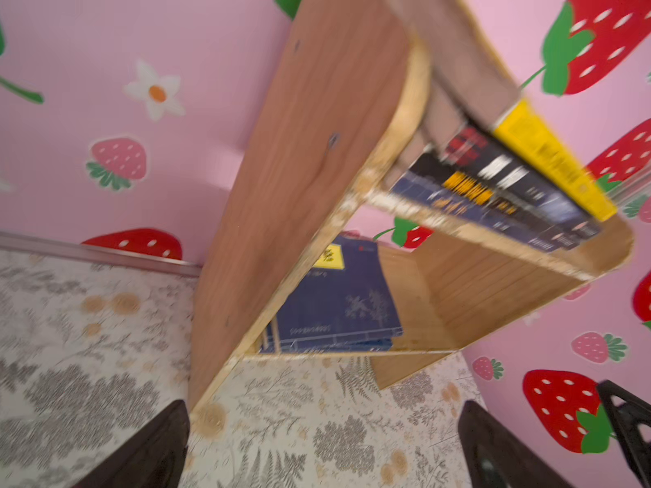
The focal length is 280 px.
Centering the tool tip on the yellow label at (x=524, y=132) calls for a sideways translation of 8 cm right.
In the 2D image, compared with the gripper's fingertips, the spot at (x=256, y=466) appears lower.
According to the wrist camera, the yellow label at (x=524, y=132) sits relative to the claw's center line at 8 cm up.
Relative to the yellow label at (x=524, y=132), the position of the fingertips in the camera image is lower.
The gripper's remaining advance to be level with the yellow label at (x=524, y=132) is 6 cm.
